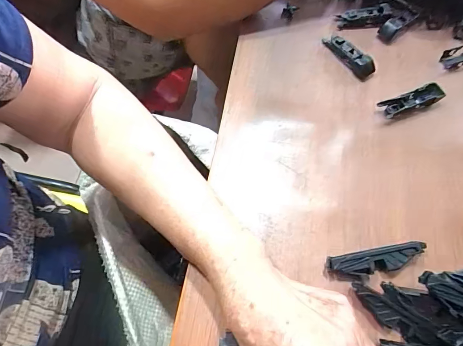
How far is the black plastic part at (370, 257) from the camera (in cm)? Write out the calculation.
Edges: (325, 265), (426, 246)
True size ≈ 8.4 cm
Size in pixels = √((426 − 325)² + (265 − 246)²) = 103 px
Focal length ≈ 330 px
Distance = focal length × true size ÷ size in pixels = 330 × 8.4 ÷ 103 = 26.9 cm
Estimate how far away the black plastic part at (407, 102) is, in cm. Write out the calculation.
Edges: (383, 112), (442, 89)
True size ≈ 6.4 cm
Size in pixels = √((442 − 383)² + (112 − 89)²) = 63 px
Distance = focal length × true size ÷ size in pixels = 330 × 6.4 ÷ 63 = 33.5 cm
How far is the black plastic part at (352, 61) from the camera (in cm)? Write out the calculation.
Edges: (331, 35), (371, 75)
True size ≈ 6.2 cm
Size in pixels = √((371 − 331)² + (75 − 35)²) = 57 px
Distance = focal length × true size ÷ size in pixels = 330 × 6.2 ÷ 57 = 35.9 cm
